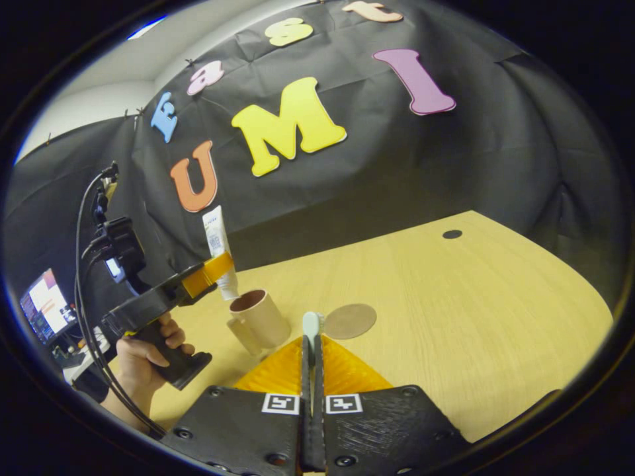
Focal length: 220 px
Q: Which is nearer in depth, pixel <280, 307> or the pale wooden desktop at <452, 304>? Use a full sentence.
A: Of pixel <280, 307> and the pale wooden desktop at <452, 304>, the one in front from the camera's view is the pale wooden desktop at <452, 304>.
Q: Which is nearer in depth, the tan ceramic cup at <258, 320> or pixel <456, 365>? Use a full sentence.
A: Of the tan ceramic cup at <258, 320> and pixel <456, 365>, the one in front from the camera's view is pixel <456, 365>.
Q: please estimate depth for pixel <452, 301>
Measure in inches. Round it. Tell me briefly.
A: Along the camera's viewing axis, pixel <452, 301> is 10 inches out.
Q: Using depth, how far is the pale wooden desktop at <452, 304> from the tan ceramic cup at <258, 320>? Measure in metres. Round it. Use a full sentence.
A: A string stretched from the pale wooden desktop at <452, 304> to the tan ceramic cup at <258, 320> would measure 0.29 metres.
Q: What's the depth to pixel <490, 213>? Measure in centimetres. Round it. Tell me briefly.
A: The z-distance from the camera to pixel <490, 213> is 48 centimetres.
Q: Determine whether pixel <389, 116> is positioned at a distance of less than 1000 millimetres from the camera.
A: yep
